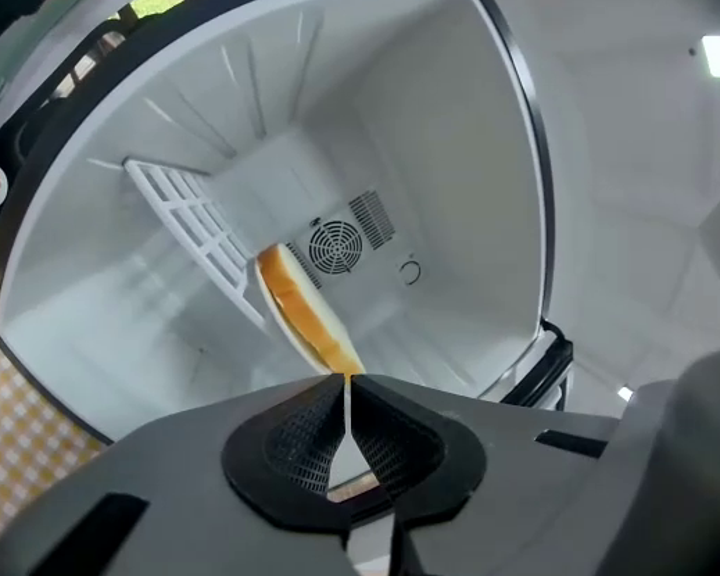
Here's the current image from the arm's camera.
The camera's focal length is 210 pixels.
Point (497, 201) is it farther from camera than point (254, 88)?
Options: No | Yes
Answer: Yes
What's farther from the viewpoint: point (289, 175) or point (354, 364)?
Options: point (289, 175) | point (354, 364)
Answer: point (289, 175)
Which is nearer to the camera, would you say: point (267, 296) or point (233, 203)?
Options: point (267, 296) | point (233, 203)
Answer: point (267, 296)
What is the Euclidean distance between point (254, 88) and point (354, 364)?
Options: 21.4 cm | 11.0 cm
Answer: 21.4 cm
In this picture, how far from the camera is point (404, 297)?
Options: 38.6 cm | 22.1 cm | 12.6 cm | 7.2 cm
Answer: 38.6 cm
